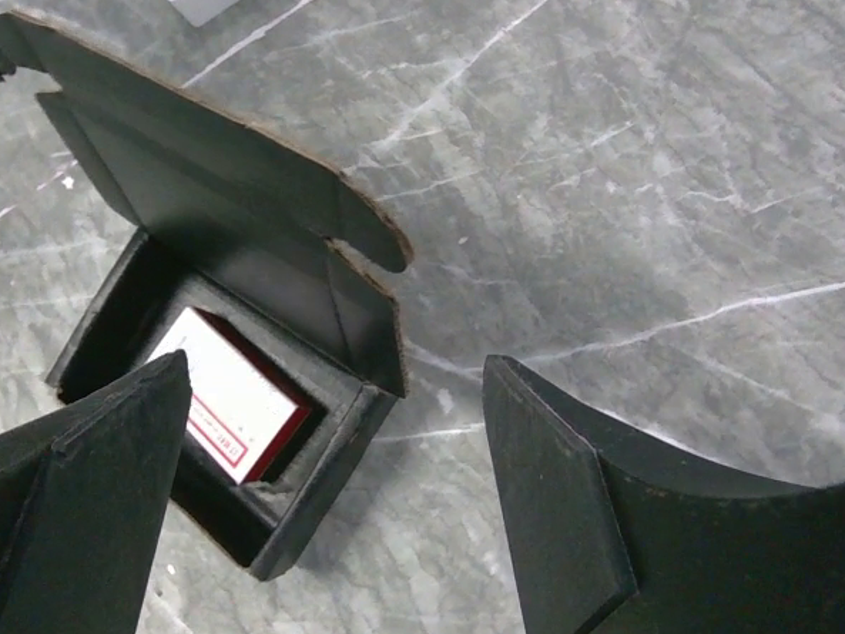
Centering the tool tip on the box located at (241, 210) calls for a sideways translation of 1.1 inches to the left.
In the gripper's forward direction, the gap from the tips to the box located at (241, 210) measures 2.0 inches.
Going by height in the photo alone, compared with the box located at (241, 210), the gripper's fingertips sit lower.
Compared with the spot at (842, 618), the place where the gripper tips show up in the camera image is higher.
